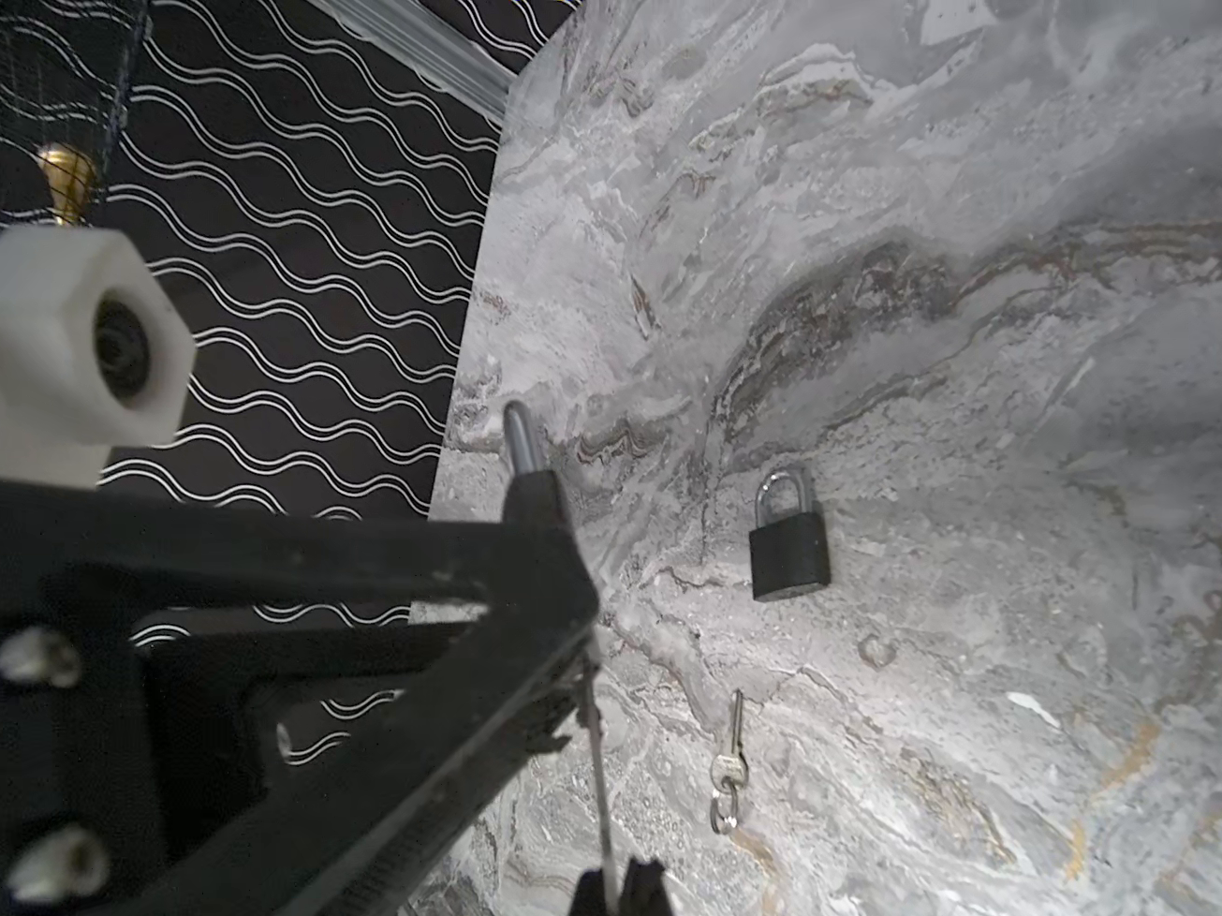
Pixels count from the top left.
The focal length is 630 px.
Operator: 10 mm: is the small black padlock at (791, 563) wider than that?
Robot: Yes
